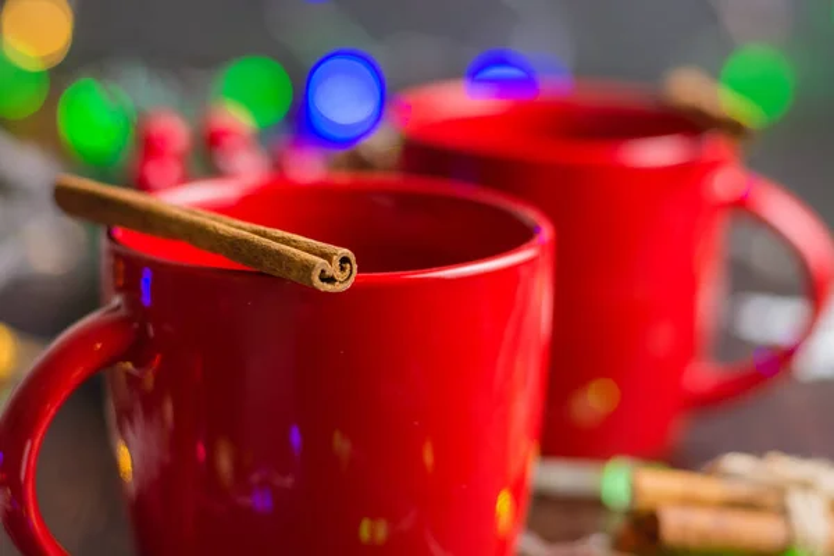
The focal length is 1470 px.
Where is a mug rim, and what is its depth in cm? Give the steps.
Position in the image: (366, 184)
Edge pixels: (107, 230), (553, 230)
Size in the image = 553 - 107 = 446 px
Actual size: about 9.3 cm
Depth = focal length * actual size / size in the image = 1470 * 9.3 / 446 = 30.7 cm
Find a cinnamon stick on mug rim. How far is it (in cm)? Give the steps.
Position in the image: (210, 232)
Edge pixels: (54, 191), (355, 274)
Size in the image = sqrt((355 - 54)^2 + (274 - 191)^2) = 312 px
Actual size: about 5.6 cm
Depth = focal length * actual size / size in the image = 1470 * 5.6 / 312 = 26.4 cm
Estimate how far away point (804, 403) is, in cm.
40.1
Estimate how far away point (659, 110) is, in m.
0.397
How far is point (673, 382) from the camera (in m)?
0.354
